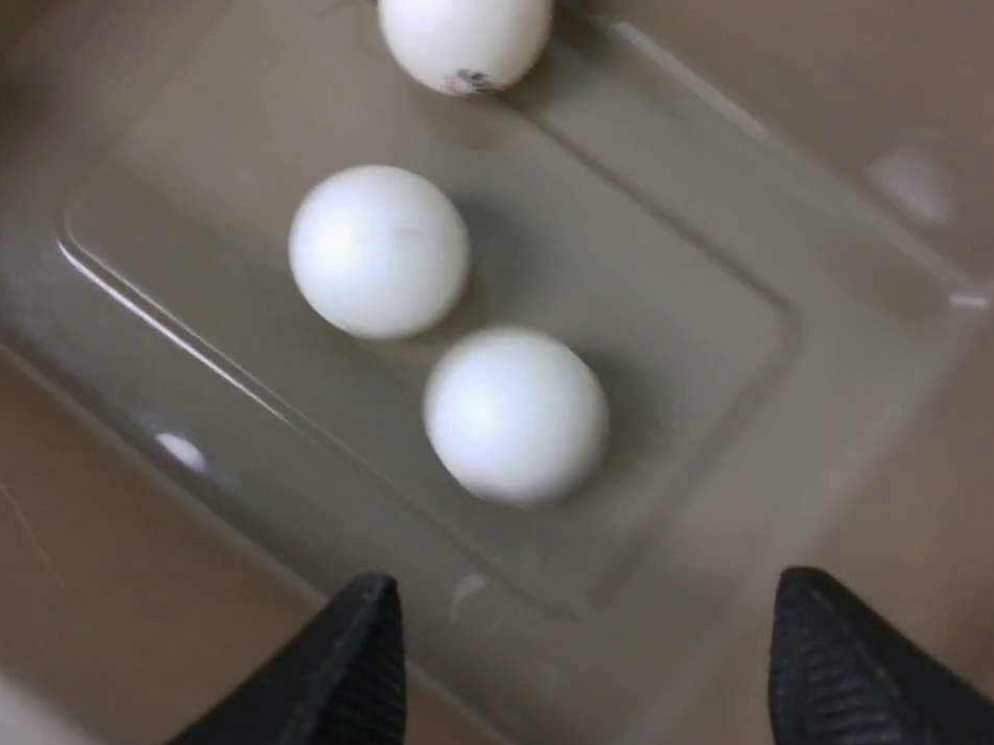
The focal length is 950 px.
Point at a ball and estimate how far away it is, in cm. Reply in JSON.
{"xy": [380, 248], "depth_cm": 21.1}
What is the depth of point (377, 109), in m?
0.244
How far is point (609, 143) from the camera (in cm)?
24.5
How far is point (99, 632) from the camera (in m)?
0.174
